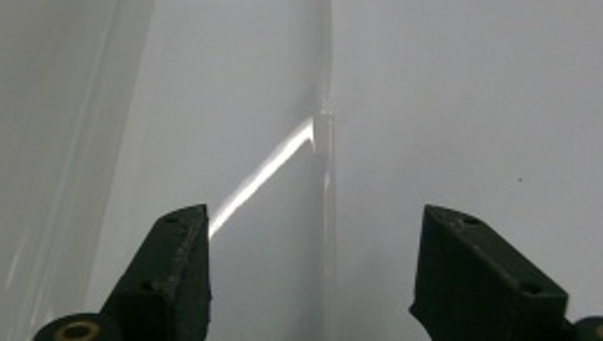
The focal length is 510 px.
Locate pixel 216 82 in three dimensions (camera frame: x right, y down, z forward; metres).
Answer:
(-0.031, -0.032, 0.186)

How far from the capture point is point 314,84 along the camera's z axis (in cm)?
18.3

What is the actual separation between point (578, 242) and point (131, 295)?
128mm

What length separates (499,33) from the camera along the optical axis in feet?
0.630

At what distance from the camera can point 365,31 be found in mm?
196

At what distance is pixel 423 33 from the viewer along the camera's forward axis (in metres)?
0.194

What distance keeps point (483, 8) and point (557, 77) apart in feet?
0.133

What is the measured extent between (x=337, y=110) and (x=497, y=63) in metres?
0.059

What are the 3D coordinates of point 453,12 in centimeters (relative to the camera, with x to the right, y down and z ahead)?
(5.7, -5.9, 19.9)

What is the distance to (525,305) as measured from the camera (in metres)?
0.069

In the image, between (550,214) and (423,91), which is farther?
(423,91)

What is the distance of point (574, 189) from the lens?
0.507 ft

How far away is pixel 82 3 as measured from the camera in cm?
21.5

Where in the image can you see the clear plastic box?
(244, 107)

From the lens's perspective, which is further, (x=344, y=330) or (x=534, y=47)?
(x=534, y=47)

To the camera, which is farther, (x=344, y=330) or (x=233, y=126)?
(x=233, y=126)

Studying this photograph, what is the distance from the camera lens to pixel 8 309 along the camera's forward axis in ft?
0.463

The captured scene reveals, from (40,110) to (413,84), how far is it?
136 millimetres
